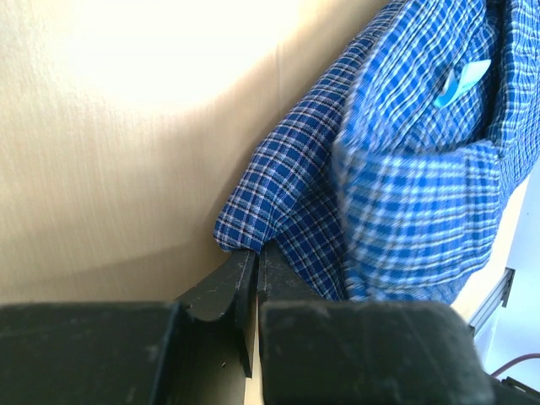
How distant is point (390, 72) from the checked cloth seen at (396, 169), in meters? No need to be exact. 0.04
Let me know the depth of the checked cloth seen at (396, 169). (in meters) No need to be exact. 0.11
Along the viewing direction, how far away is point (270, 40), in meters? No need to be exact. 0.13
